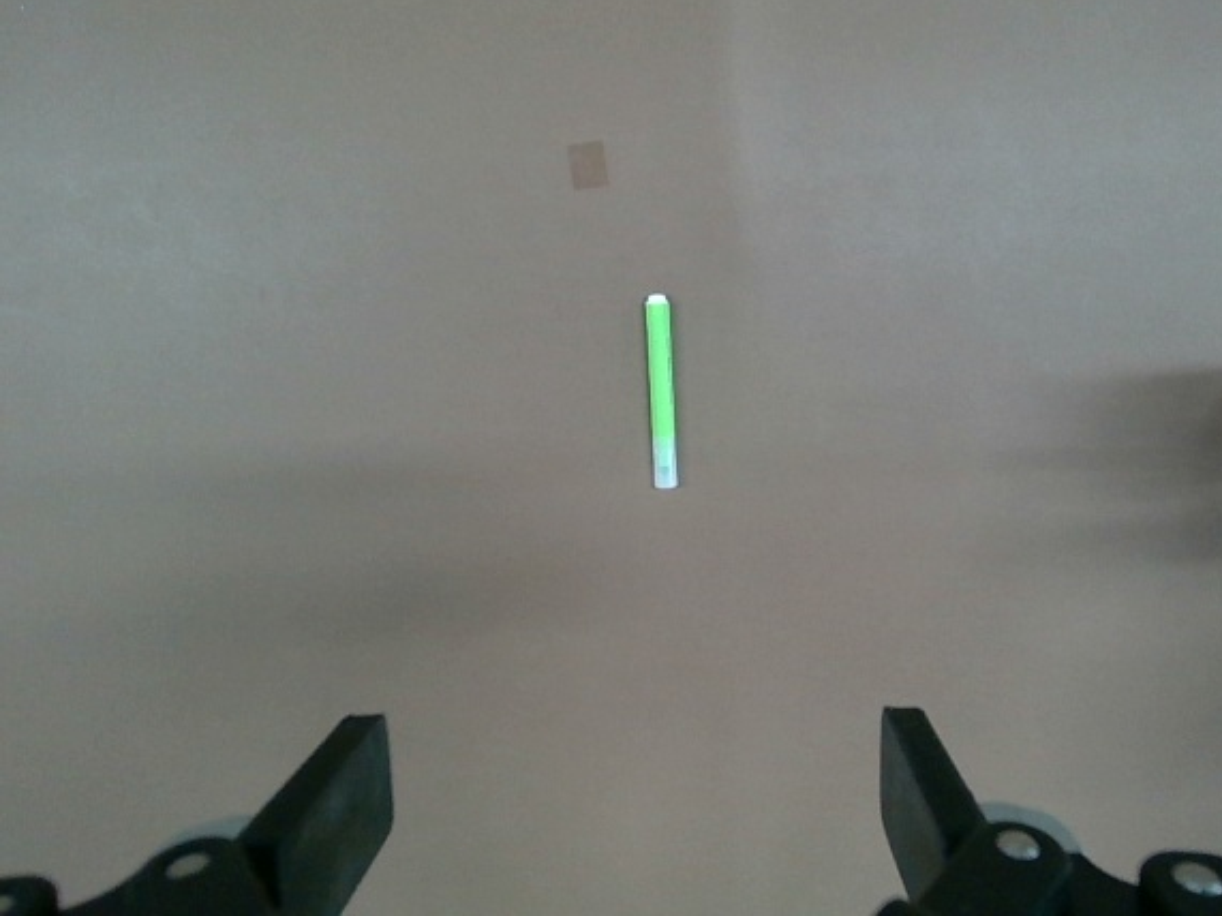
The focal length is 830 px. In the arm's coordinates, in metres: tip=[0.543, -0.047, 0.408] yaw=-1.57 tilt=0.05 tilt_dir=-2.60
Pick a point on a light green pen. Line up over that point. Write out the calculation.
Light green pen: at (658, 307)
Spot straight below the gripper: (660, 422)
Gap right in the image ≈ 0.001 m
Gap up in the image ≈ 0.079 m
Image right, in the arm's axes = (cos(yaw), sin(yaw)) = (cos(-1.57), sin(-1.57)) = (0.001, -1.000)
Image up, in the arm's axes = (-sin(yaw), cos(yaw)) = (1.000, 0.001)
Move = gap right × image right + gap up × image up = 0.001 × (0.001, -1.000) + 0.079 × (1.000, 0.001) = (0.079, -0.001) m
Target = tip + move = (0.543, -0.047) + (0.079, -0.001) = (0.622, -0.048) m
Length of the move = √(0.079² + (-0.001)²) = 0.079 m
Lined up before the move (within 0.02 m)? 0.079 ≥ 0.02, so no
